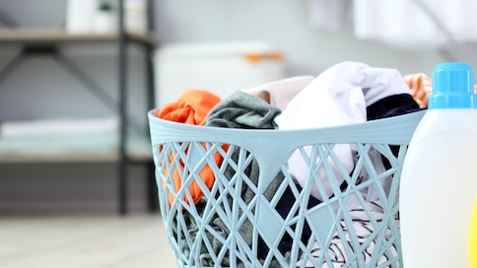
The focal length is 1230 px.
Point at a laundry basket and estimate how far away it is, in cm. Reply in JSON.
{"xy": [283, 208], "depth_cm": 158.5}
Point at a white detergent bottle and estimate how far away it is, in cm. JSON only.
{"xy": [443, 188], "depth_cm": 147.3}
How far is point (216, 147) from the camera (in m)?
1.586
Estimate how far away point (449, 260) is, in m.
1.477
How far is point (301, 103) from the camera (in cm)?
163.1
